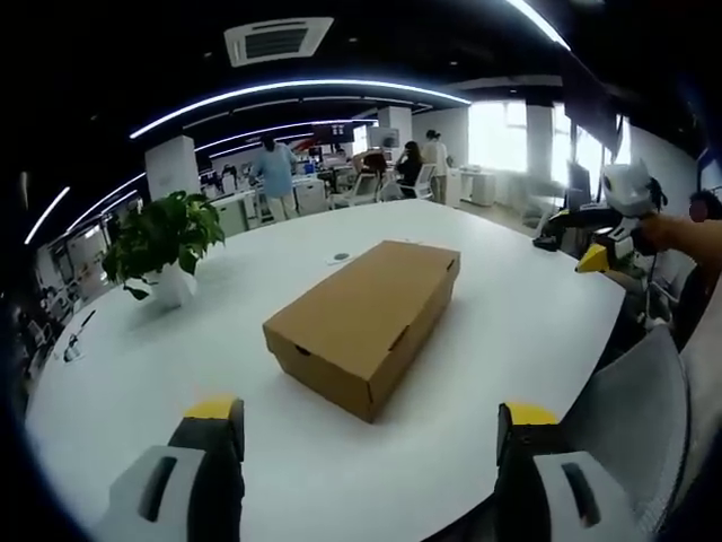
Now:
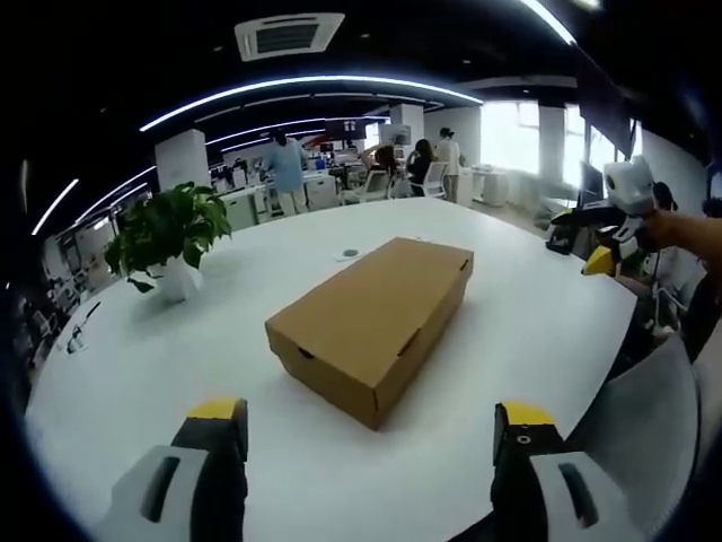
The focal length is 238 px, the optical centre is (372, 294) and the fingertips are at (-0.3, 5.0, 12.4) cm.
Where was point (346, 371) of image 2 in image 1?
[341, 365]
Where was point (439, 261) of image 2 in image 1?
[426, 262]
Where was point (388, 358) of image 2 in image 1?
[380, 352]
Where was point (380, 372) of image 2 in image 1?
[373, 365]
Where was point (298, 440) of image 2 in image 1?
[296, 436]
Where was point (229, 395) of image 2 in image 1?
[226, 395]
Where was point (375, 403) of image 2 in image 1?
[369, 396]
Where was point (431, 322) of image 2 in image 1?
[419, 320]
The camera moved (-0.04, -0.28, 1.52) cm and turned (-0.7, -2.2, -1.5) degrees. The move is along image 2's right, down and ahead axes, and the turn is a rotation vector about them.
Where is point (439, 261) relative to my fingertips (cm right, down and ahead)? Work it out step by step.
In image 1: (426, 262)
Lens distortion: small
Without the rotation = (426, 262) rotated by (0.7, 2.2, 1.5) degrees = (437, 260)
Parallax in x = 437 − 439 = -2 px, too small to triangulate
Depth by eye ≈ 34.9 cm
Right of the camera ≈ 10.2 cm
Down from the camera ≈ -5.0 cm
Offset = (right, down, depth) − fingertips = (10.2, -5.0, 34.9) − (-0.3, 5.0, 12.4) = (10.5, -10.0, 22.5) cm
Would the fingertips close on that exact spot? no
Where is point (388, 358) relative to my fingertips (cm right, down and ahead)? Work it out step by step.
In image 1: (380, 352)
Lens distortion: small
Without the rotation = (380, 352) rotated by (0.7, 2.2, 1.5) degrees = (388, 349)
Parallax in y = 349 − 358 = -9 px, too small to triangulate
Depth by eye ≈ 20.1 cm
Right of the camera ≈ 1.4 cm
Down from the camera ≈ 5.6 cm
Offset = (right, down, depth) − fingertips = (1.4, 5.6, 20.1) − (-0.3, 5.0, 12.4) = (1.7, 0.6, 7.7) cm
Would the fingertips close on that exact spot? no
